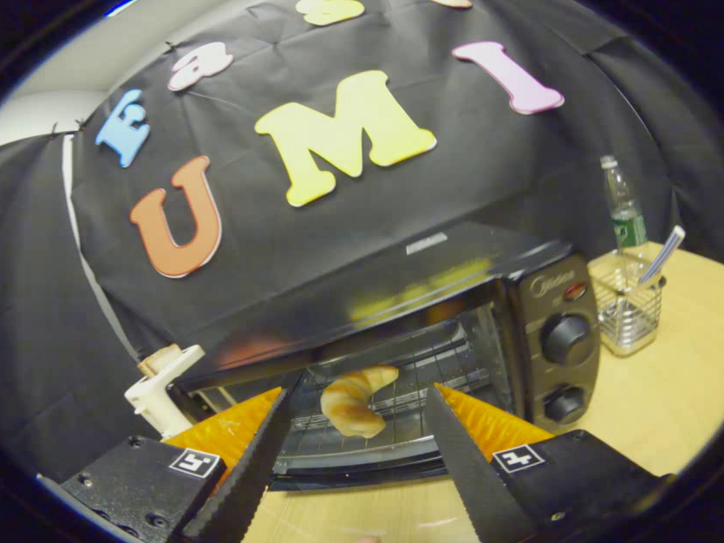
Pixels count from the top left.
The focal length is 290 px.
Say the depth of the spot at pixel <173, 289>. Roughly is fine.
64 cm

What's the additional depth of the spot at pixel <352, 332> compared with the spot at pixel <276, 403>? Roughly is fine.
4 cm

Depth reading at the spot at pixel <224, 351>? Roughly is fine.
24 cm

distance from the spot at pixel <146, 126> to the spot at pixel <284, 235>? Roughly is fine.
69 cm

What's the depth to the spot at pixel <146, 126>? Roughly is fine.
57 cm

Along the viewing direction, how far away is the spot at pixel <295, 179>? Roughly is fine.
58 cm

